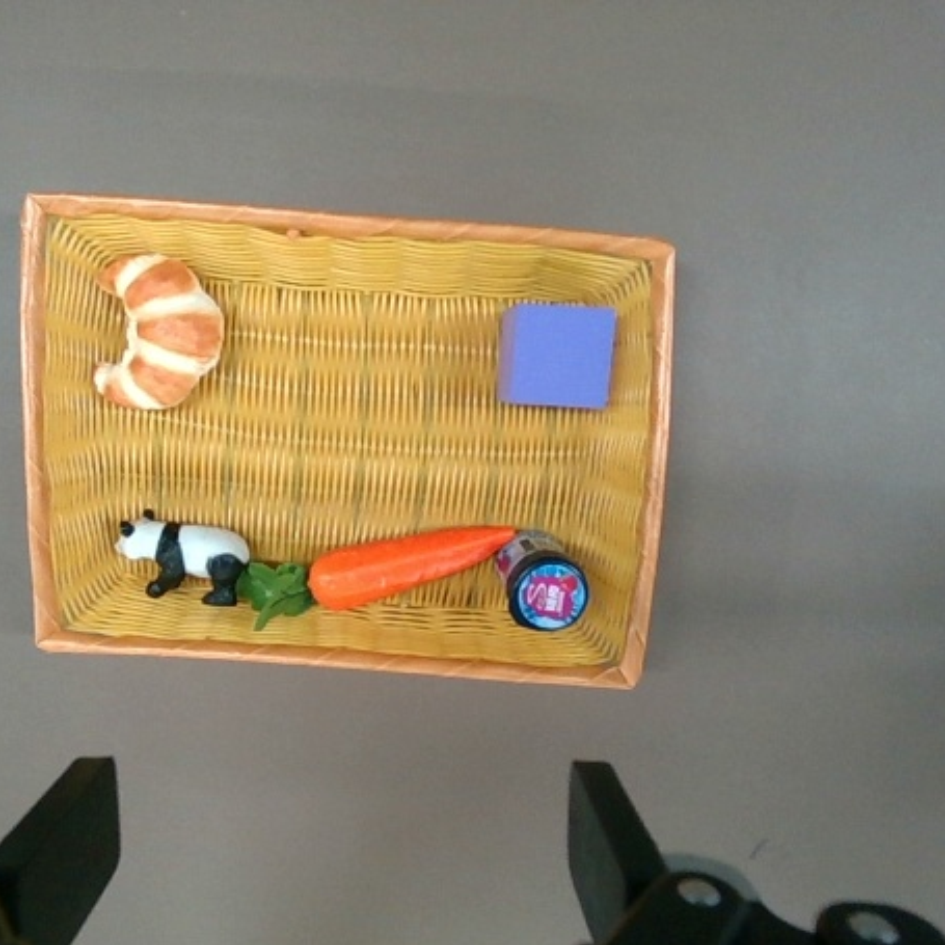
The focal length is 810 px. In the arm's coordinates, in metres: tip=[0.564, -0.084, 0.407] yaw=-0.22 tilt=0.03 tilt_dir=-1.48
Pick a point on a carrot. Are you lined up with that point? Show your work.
Carrot: at (352, 576)
Going straight down, the gripper lands at: (374, 529)
Gap right in the image ≈ -0.015 m
Gap up in the image ≈ -0.027 m
Image right, in the arm's axes = (cos(yaw), sin(yaw)) = (cos(-0.22), sin(-0.22)) = (0.976, -0.218)
Image up, in the arm's axes = (-sin(yaw), cos(yaw)) = (0.218, 0.976)
Move = gap right × image right + gap up × image up = -0.015 × (0.976, -0.218) + (-0.027) × (0.218, 0.976) = (-0.021, -0.023) m
New position = tip + move = (0.564, -0.084) + (-0.021, -0.023) = (0.543, -0.107) m
Length of the move = √((-0.021)² + (-0.023)²) = 0.031 m
Lined up (within 0.02 m)? 0.031 ≥ 0.02, so no
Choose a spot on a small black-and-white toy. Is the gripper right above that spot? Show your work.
Small black-and-white toy: at (204, 551)
Going straight down, the gripper lands at: (374, 529)
Gap right in the image ≈ -0.114 m
Gap up in the image ≈ -0.008 m
Image right, in the arm's axes = (cos(yaw), sin(yaw)) = (cos(-0.22), sin(-0.22)) = (0.976, -0.218)
Image up, in the arm's axes = (-sin(yaw), cos(yaw)) = (0.218, 0.976)
Move = gap right × image right + gap up × image up = -0.114 × (0.976, -0.218) + (-0.008) × (0.218, 0.976) = (-0.113, 0.017) m
New position = tip + move = (0.564, -0.084) + (-0.113, 0.017) = (0.451, -0.067) m
Length of the move = √((-0.113)² + 0.017²) = 0.114 m
Lined up (within 0.02 m)? 0.114 ≥ 0.02, so no
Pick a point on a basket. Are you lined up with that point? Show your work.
Basket: at (347, 424)
Going straight down, the gripper lands at: (374, 529)
Gap right in the image ≈ -0.017 m
Gap up in the image ≈ 0.074 m
Image right, in the arm's axes = (cos(yaw), sin(yaw)) = (cos(-0.22), sin(-0.22)) = (0.976, -0.218)
Image up, in the arm's axes = (-sin(yaw), cos(yaw)) = (0.218, 0.976)
Move = gap right × image right + gap up × image up = -0.017 × (0.976, -0.218) + 0.074 × (0.218, 0.976) = (0.000, 0.076) m
New position = tip + move = (0.564, -0.084) + (0.000, 0.076) = (0.564, -0.008) m
Length of the move = √(0.000² + 0.076²) = 0.076 m
Lined up (within 0.02 m)? 0.076 ≥ 0.02, so no
